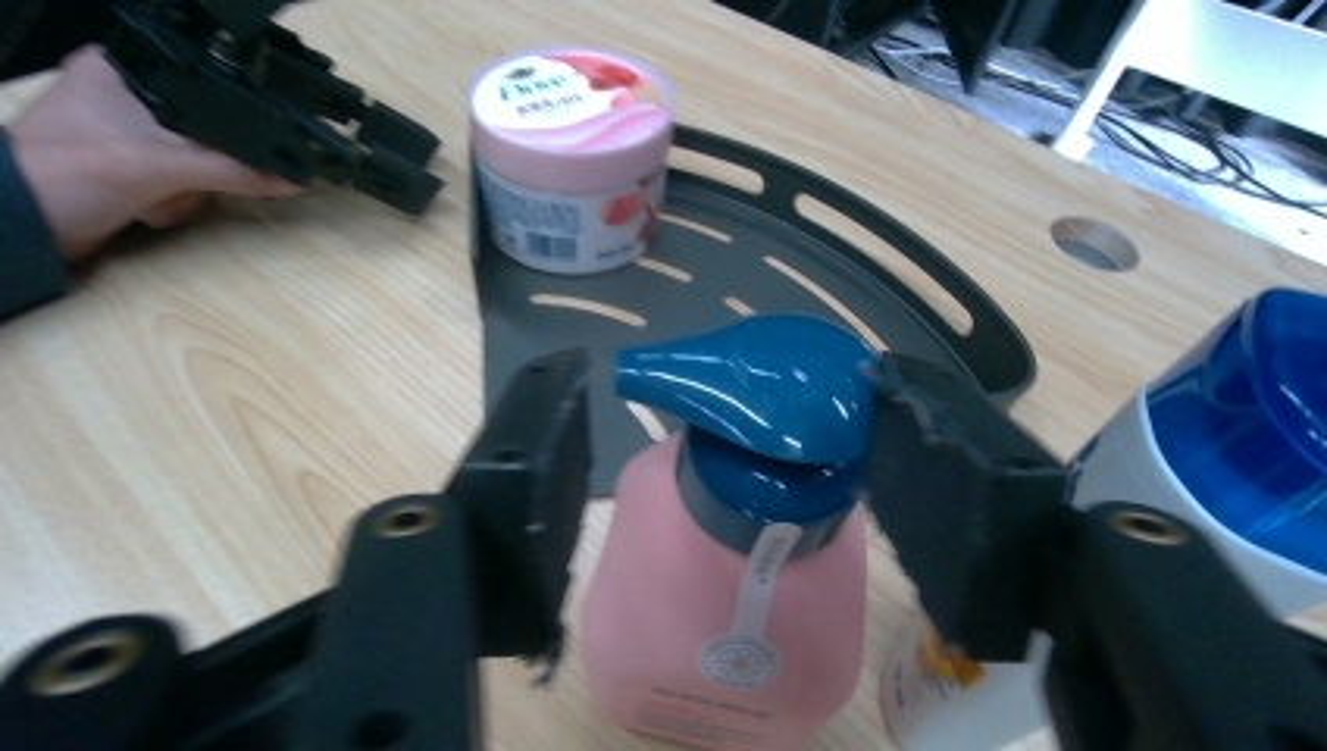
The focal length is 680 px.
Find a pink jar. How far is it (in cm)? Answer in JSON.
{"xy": [571, 154], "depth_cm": 28.4}
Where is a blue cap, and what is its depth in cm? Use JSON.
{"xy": [1237, 424], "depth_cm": 10.1}
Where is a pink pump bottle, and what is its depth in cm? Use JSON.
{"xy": [721, 624], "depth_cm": 13.9}
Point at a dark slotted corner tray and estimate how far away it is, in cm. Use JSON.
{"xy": [815, 267], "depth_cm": 35.8}
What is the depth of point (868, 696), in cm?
22.3
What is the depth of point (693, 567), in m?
0.135
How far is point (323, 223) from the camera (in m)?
0.352
